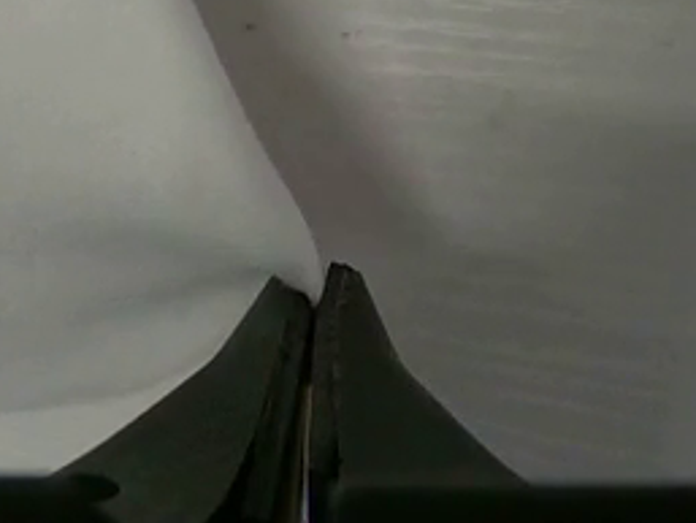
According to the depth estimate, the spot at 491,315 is 16 centimeters from the camera.
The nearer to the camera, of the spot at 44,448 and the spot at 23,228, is the spot at 23,228.
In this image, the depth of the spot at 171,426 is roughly 9 centimeters.
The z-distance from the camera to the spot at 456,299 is 16 centimeters.
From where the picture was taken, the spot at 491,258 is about 15 centimeters away.
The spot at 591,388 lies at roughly 16 centimeters from the camera.
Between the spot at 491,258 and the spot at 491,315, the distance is 1 centimeter.
